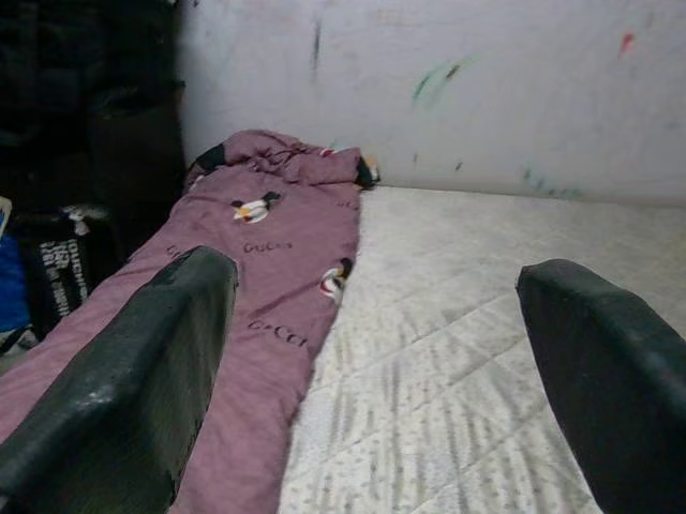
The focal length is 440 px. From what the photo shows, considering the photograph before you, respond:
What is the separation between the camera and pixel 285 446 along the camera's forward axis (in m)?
0.493

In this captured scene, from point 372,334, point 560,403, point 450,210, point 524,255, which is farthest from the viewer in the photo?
point 450,210

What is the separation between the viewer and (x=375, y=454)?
497 millimetres

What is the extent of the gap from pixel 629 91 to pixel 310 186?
0.802 metres

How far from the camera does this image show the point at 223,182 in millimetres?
1075

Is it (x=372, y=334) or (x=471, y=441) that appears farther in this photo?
(x=372, y=334)

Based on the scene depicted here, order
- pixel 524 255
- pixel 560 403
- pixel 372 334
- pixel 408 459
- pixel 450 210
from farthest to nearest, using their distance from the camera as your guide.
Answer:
pixel 450 210, pixel 524 255, pixel 372 334, pixel 408 459, pixel 560 403

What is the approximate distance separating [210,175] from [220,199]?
158mm

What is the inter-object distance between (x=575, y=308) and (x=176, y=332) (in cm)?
6.9

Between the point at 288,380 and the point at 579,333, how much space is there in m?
0.520

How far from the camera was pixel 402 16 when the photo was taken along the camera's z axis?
1037 mm

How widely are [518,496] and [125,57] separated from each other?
97.3 cm

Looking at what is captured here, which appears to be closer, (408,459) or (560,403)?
(560,403)

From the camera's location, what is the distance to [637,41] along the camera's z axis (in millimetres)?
992

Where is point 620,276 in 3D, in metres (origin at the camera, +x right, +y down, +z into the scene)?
(0.532, 0.045, 0.836)

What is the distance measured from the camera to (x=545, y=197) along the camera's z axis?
1183mm

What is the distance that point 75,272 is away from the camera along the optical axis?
107.9 centimetres

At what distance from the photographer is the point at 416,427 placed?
530mm

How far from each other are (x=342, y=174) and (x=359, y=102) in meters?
0.207

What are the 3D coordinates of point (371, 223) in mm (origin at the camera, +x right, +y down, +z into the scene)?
(65, -69, 1013)

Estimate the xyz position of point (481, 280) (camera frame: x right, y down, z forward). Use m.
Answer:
(0.259, 0.050, 0.817)

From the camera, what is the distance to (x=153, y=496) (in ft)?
0.214
